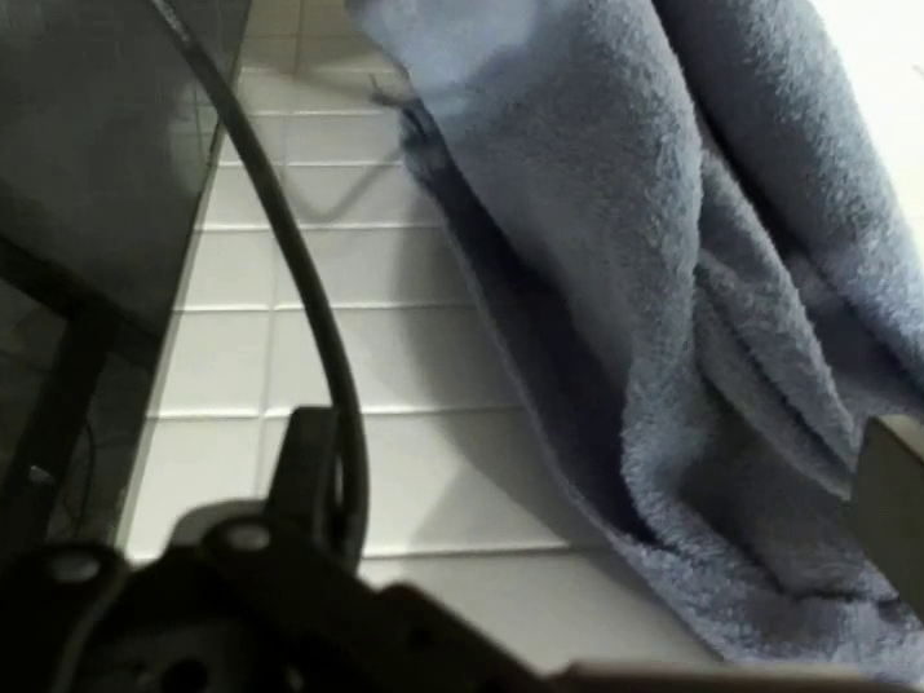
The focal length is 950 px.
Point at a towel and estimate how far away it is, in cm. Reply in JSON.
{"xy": [578, 135], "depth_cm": 35.3}
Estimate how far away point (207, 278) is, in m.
0.452
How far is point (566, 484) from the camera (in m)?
0.318
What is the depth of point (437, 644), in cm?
8.8
